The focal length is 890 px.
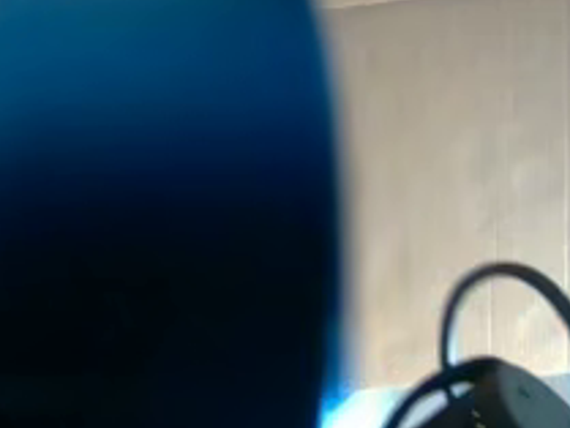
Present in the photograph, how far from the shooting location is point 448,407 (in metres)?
0.289

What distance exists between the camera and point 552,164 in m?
0.942

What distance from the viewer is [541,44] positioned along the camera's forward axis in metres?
0.903

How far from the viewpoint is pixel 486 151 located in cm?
93.2

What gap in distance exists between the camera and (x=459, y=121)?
91.9cm

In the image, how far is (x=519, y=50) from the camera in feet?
2.961

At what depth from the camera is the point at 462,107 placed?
3.002 feet

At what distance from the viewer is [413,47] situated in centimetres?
89.1

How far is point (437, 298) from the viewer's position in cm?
97.9
